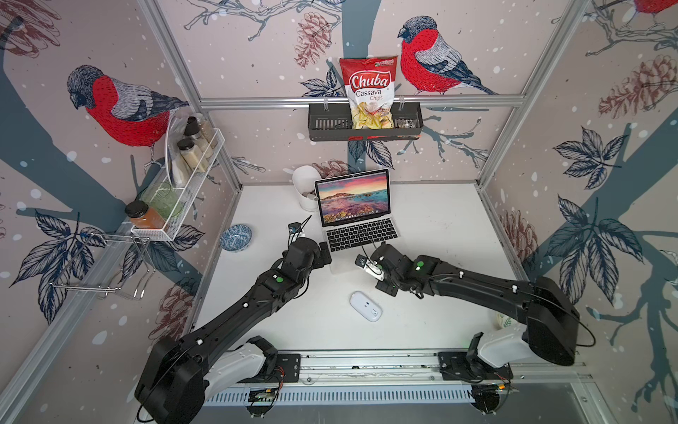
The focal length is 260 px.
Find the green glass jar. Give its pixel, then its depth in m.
(168, 203), 0.678 m
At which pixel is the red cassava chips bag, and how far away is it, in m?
(371, 92), 0.841 m
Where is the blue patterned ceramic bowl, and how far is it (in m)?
(236, 237), 1.033 m
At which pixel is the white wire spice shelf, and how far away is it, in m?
(191, 145), 0.767 m
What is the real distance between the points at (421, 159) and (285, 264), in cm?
84.8
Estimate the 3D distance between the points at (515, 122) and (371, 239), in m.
0.727
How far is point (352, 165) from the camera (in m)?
1.221
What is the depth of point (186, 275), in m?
0.903
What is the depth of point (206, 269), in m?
1.006
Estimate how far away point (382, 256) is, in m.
0.633
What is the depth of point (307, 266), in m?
0.637
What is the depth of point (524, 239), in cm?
99.6
